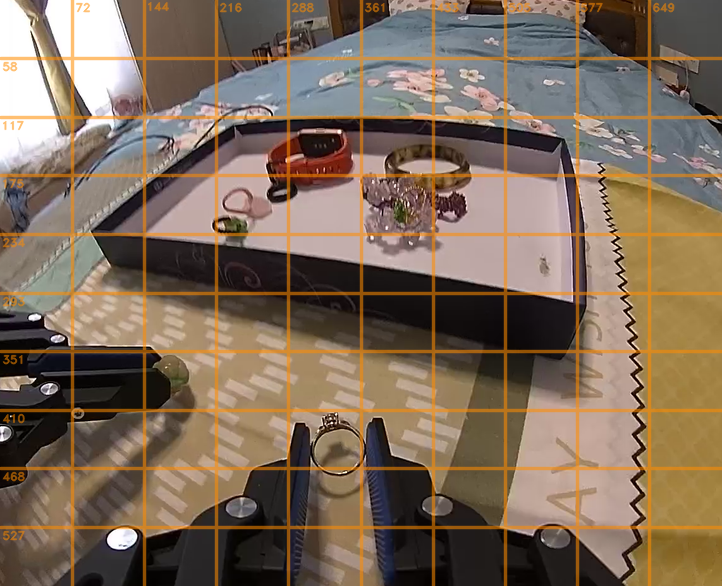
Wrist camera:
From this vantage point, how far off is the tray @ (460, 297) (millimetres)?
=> 147 mm
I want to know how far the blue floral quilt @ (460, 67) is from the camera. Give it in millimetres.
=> 814 mm
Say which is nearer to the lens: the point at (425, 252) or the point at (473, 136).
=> the point at (425, 252)
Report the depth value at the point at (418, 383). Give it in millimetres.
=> 149 mm
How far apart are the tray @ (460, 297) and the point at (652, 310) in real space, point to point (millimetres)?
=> 114 mm
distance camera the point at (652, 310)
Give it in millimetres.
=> 160 mm
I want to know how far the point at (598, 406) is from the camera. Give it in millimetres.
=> 129 mm
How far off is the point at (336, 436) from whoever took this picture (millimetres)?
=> 135 mm
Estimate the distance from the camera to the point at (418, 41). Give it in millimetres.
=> 1132 mm
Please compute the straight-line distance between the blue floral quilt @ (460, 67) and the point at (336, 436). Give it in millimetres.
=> 948 mm
